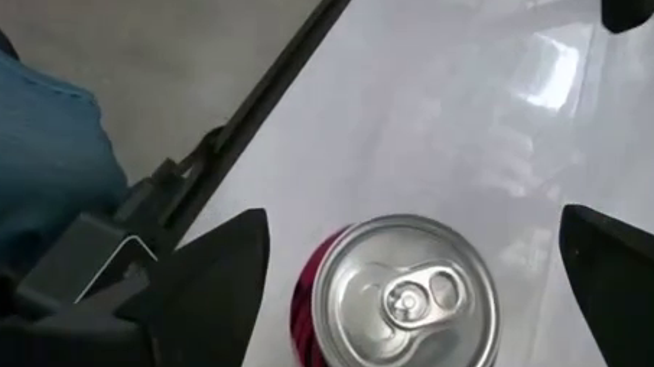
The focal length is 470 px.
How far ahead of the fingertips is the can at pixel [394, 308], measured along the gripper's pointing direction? 12 millimeters
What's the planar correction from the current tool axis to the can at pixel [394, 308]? left 3 millimeters; down 29 millimeters
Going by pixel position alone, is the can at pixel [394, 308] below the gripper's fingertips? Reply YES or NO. YES
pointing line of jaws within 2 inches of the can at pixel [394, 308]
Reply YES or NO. YES
